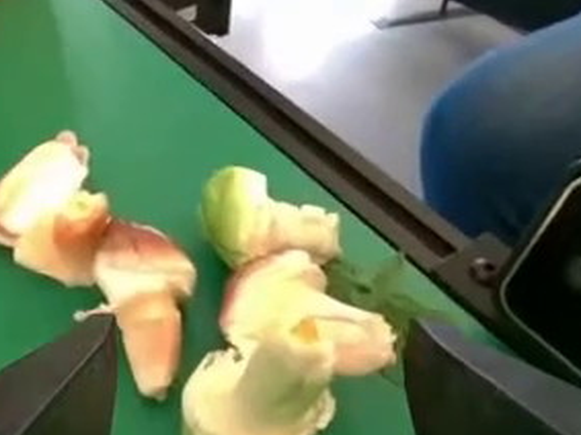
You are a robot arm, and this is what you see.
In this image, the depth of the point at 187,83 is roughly 23 centimetres.
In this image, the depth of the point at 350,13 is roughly 196 centimetres.
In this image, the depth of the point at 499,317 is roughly 17 centimetres.
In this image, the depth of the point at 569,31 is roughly 52 centimetres.
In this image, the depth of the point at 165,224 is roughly 18 centimetres.
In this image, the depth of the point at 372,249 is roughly 18 centimetres.
